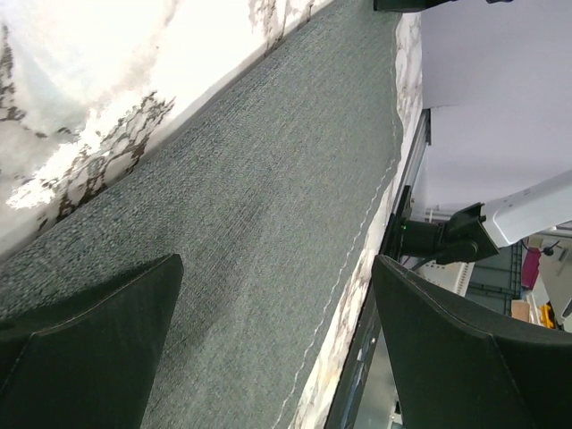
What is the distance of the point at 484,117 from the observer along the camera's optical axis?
2.301 ft

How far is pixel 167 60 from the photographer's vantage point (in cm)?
13.8

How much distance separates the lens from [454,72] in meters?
0.649

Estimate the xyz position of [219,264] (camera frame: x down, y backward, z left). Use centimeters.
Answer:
(2.4, -18.0, 3.5)

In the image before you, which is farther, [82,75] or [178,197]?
[178,197]

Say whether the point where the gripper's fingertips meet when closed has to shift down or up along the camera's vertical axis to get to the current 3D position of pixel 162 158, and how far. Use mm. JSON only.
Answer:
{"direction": "up", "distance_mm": 43}

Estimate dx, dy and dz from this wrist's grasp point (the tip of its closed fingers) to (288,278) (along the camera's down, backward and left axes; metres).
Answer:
(0.025, -0.107, -0.006)

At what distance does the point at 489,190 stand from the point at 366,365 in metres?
0.566

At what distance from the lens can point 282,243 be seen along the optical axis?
0.242 meters

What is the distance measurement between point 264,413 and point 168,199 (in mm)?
185

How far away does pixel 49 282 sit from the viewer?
10.2 cm

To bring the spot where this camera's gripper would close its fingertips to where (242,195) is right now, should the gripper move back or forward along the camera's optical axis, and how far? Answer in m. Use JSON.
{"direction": "forward", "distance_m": 0.042}

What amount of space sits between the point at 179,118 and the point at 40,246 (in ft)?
0.238

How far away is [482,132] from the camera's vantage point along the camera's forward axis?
2.396ft

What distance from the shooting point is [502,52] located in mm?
597

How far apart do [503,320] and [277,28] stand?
191 millimetres

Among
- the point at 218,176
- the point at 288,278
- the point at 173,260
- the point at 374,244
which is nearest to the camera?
the point at 173,260

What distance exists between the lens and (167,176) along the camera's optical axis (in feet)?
0.461

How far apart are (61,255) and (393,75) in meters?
0.444

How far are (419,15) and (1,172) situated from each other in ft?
2.122

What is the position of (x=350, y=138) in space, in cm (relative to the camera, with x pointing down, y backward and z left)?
(-7.7, -33.9, -6.1)

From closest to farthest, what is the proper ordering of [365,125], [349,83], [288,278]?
[288,278]
[349,83]
[365,125]

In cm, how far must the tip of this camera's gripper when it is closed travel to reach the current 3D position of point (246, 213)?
5.5

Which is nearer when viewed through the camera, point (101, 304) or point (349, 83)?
point (101, 304)

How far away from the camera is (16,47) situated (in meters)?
0.094

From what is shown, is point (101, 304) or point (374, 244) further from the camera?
point (374, 244)

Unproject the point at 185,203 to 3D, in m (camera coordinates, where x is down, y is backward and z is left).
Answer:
(-0.007, -0.152, 0.045)
